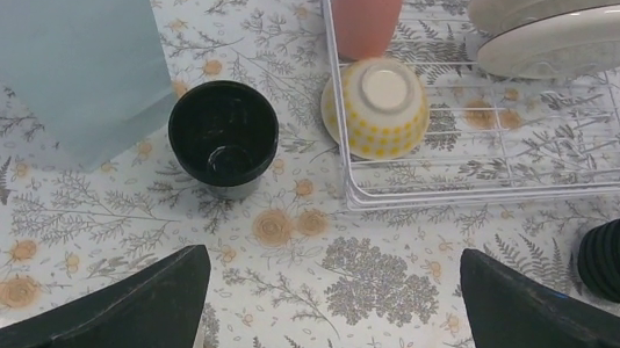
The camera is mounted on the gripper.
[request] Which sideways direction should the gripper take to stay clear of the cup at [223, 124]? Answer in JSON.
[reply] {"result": "right"}
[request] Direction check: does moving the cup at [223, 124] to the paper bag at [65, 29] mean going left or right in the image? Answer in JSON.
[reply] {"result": "left"}
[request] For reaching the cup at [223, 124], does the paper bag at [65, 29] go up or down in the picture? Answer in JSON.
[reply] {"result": "down"}
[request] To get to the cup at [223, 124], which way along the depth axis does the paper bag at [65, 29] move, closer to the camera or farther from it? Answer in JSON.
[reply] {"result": "farther"}
